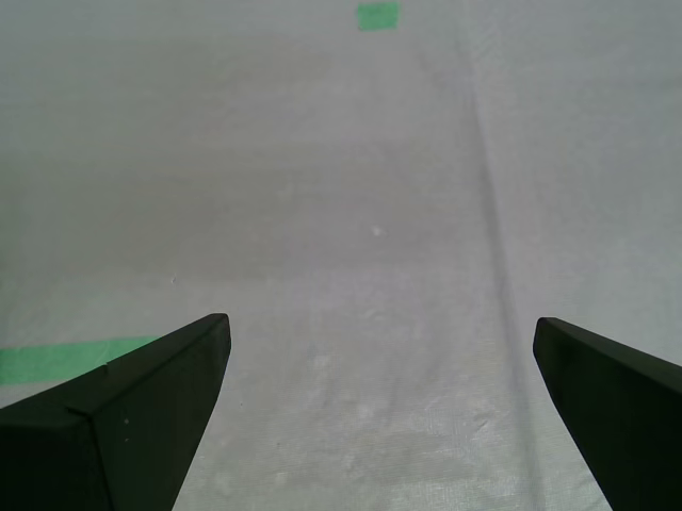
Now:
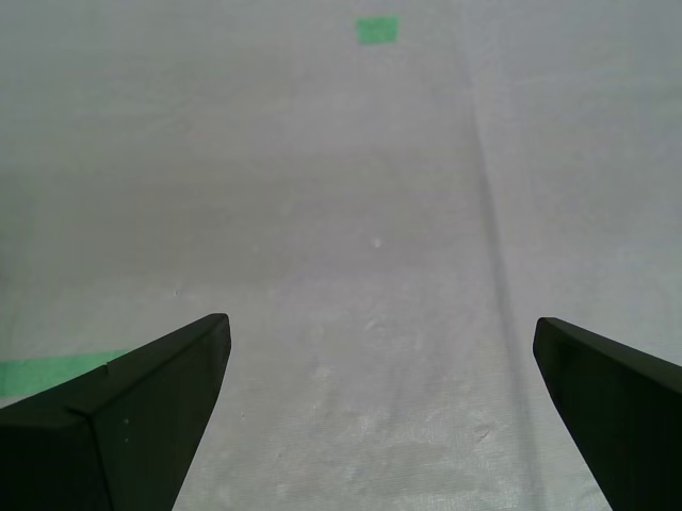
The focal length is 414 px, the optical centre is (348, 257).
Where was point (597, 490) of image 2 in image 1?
[594, 481]
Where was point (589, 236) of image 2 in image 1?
[587, 229]
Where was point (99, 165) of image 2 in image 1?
[96, 154]
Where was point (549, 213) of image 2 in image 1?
[547, 205]
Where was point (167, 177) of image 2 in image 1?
[165, 166]
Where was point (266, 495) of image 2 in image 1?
[262, 483]
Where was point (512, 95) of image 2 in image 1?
[511, 86]
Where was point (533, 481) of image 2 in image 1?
[527, 471]
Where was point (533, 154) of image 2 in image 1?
[532, 146]
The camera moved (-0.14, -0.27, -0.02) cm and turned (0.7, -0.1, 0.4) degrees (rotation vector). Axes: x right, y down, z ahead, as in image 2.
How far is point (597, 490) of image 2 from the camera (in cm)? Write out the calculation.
Match in image 1: (594, 481)
Lens distortion: small
With the camera's turn undone = (594, 481) rotated by (-0.7, 0.1, -0.4) degrees = (598, 486)
Parallax in y = 486 − 490 = -4 px, too small to triangulate
Depth ≈ 22.3 cm
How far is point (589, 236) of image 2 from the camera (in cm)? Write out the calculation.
Match in image 1: (587, 229)
Lens distortion: small
With the camera's turn undone = (587, 229) rotated by (-0.7, 0.1, -0.4) degrees = (588, 232)
Parallax in y = 232 − 236 = -4 px, too small to triangulate
Depth ≈ 25.8 cm
